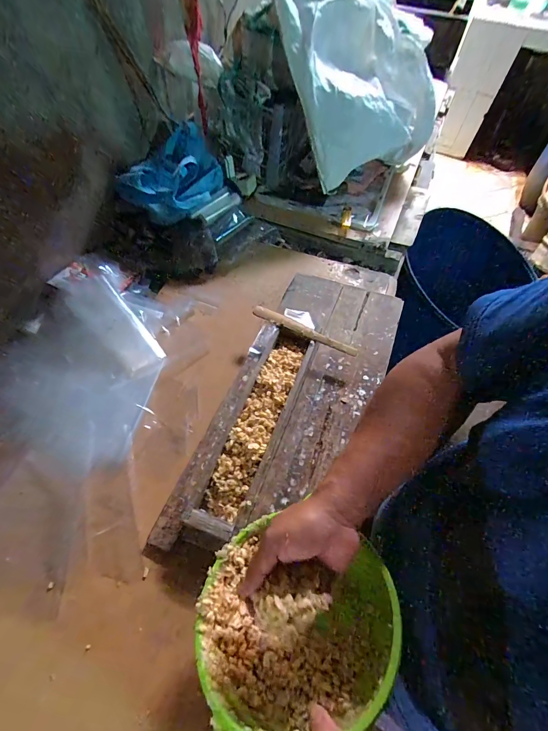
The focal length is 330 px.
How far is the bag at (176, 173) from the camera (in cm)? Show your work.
Edge pixels: (124, 201), (203, 134)
Actual size ≈ 24.0 cm
Size in the image = sqrt((203 - 124)^2 + (201 - 134)^2) = 104 px
Distance from the camera = focal length * actual size / size in the image = 330 * 24.0 / 104 = 76.2 cm
